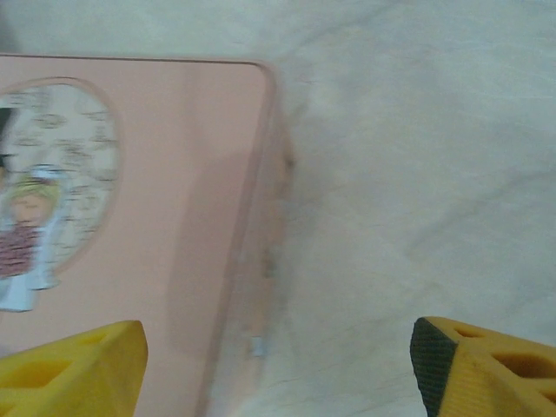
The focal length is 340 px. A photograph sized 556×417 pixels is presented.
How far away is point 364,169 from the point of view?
23.0 centimetres

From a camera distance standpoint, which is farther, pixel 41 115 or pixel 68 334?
pixel 41 115

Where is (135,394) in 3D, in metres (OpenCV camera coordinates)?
(-0.036, 0.048, 0.088)

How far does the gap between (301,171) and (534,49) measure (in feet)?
0.593

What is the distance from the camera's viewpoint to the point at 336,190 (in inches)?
9.02

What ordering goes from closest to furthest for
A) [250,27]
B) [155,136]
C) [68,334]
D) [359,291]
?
[68,334] → [155,136] → [359,291] → [250,27]

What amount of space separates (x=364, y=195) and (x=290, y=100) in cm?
9.2

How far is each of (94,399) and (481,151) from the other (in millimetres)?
240

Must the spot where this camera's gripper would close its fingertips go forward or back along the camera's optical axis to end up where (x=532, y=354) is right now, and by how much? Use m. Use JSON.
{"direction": "back", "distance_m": 0.023}

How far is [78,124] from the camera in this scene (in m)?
0.174

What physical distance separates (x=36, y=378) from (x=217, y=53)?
10.51 inches

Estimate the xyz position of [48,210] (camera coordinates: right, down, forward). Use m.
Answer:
(-0.108, 0.000, 0.162)

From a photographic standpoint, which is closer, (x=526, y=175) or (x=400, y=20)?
(x=526, y=175)

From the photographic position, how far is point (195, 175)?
0.153 m

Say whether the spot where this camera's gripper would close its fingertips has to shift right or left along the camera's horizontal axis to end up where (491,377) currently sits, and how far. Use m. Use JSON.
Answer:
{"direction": "right", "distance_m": 0.038}

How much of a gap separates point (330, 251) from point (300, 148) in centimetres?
7.6

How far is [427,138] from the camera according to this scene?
0.228 meters

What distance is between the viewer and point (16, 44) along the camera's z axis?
1.084 feet

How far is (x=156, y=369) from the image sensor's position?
0.132 metres

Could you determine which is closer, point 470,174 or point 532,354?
point 532,354

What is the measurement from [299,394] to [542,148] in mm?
214

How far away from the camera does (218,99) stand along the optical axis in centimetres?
16.3

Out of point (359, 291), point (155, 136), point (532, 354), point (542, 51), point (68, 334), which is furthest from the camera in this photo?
point (542, 51)

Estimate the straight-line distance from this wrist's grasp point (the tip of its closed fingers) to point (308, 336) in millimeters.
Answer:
122

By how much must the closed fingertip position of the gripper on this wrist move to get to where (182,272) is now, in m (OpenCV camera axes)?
(-0.039, -0.009, 0.048)

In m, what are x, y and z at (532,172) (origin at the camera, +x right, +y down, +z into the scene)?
(0.161, -0.023, 0.210)

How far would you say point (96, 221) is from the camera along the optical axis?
0.155m
